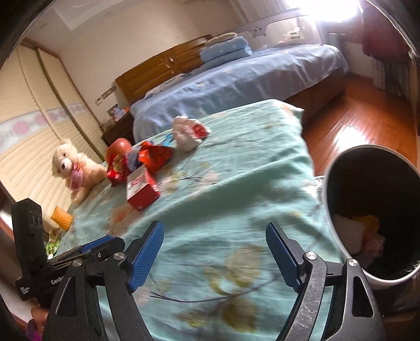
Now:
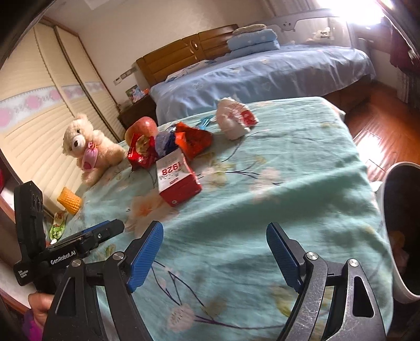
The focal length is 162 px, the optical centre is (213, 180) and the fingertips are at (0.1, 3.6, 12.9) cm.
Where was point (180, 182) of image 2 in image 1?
[142, 191]
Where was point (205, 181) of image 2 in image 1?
[163, 188]
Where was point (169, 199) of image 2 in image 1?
[136, 205]
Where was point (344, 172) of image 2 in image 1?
[272, 165]
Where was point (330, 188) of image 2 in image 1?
[256, 181]
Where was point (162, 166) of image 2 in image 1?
[131, 180]
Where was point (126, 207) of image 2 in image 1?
[107, 216]
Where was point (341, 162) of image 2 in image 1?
[275, 157]
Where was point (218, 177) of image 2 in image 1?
[173, 184]
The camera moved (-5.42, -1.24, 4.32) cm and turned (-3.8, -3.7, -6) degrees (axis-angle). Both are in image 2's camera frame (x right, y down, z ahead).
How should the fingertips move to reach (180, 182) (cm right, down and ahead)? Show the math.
In image 1: (142, 191)
Lens distortion: too large to triangulate
Depth: about 19.3 cm
Right of the camera = (x - centre x) * depth / focal length = (180 - 213) * 19.3 / 162 = -3.9 cm
Down from the camera = (y - centre y) * depth / focal length = (182 - 180) * 19.3 / 162 = 0.2 cm
Offset = (right, down, depth) - fingertips = (-3.9, 0.2, 19.3) - (0.1, 3.6, 12.9) = (-4.0, -3.4, 6.4) cm
Between the fingers? no
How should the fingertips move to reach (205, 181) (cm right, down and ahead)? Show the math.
In image 1: (163, 188)
Lens distortion: small
Without the rotation = (163, 188) rotated by (3.8, 3.7, 6) degrees = (174, 173)
Disparity in x = 174 - 205 = -31 px
Pixels from centre = 174 - 213 = -39 px
Depth = (focal length * move right - pixels from centre * move ahead) / disparity = (162 * (-5.42) - (-39) * 4.32) / (-31) = (-878.04 - (-168.48)) / (-31) = -709.56 / (-31) = 22.9 cm
Right of the camera = (x - centre x) * depth / focal length = (205 - 213) * 22.9 / 162 = -1.1 cm
Down from the camera = (y - centre y) * depth / focal length = (181 - 180) * 22.9 / 162 = 0.1 cm
Offset = (right, down, depth) - fingertips = (-1.1, 0.1, 22.9) - (0.1, 3.6, 12.9) = (-1.2, -3.5, 10.0) cm
Between the fingers? no
